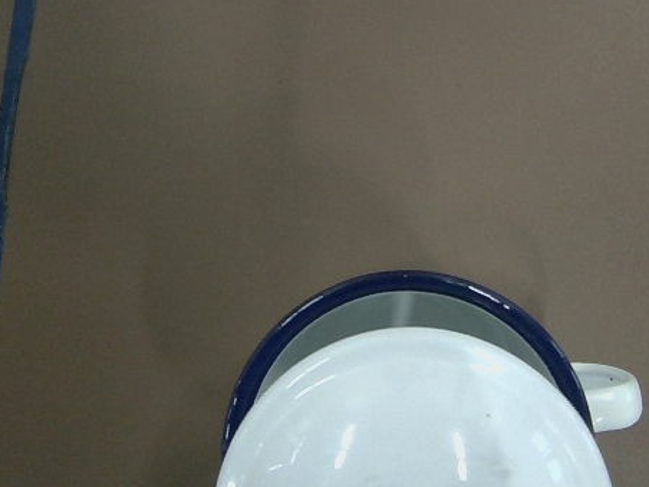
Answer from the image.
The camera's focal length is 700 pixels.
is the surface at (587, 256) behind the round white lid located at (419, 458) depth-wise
yes
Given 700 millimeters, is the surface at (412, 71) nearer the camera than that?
yes
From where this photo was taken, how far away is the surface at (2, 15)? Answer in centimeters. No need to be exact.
It's roughly 32 centimeters from the lens.
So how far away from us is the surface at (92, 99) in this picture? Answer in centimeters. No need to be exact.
Close to 32 centimeters.
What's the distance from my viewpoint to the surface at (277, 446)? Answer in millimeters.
Maybe 168 millimeters.
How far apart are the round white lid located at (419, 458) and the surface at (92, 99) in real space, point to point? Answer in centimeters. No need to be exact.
Around 23 centimeters.
